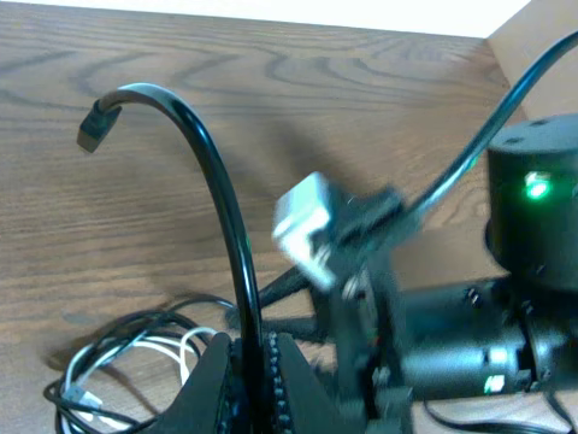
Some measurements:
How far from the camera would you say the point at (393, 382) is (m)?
About 0.167 m
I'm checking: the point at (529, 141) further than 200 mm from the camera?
No
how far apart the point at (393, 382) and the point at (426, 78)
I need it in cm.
About 63.6 cm
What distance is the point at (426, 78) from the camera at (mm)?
About 691 mm
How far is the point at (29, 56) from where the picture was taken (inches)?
About 14.9 in
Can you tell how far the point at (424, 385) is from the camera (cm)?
About 18.5 cm
